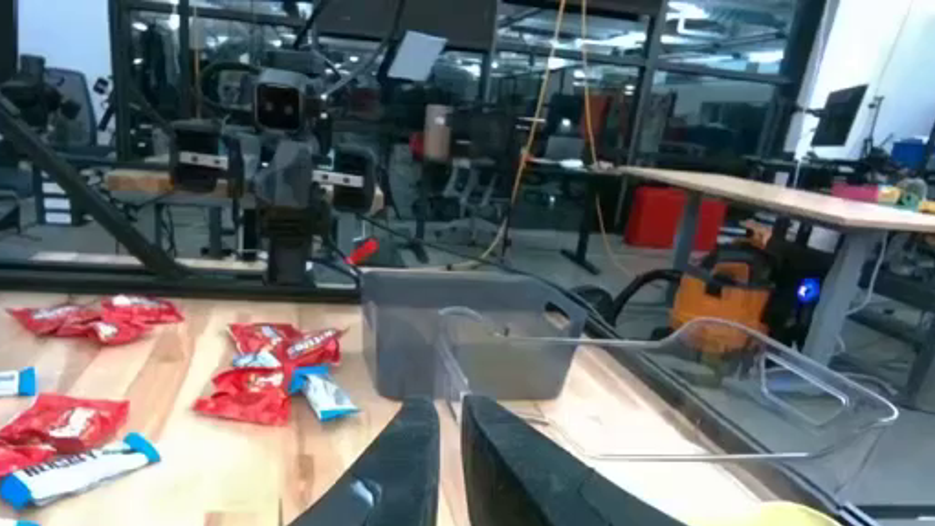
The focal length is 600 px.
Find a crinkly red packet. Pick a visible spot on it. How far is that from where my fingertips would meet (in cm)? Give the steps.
Where the fingertips would meet: at (464, 427), depth ≈ 10.9 cm
Crinkly red packet: at (68, 422), depth ≈ 42.6 cm
Forward = object depth − fingertip depth = 42.6 − 10.9 = 31.7 cm
Right of the fingertips ≈ -25.3 cm
Down from the fingertips ≈ 5.1 cm
Distance = √(forward² + right² + down²) = √(31.7² + (-25.3)² + 5.1²) = 40.9 cm
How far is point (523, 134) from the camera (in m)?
4.065
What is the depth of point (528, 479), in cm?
7.5
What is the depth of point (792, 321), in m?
2.744
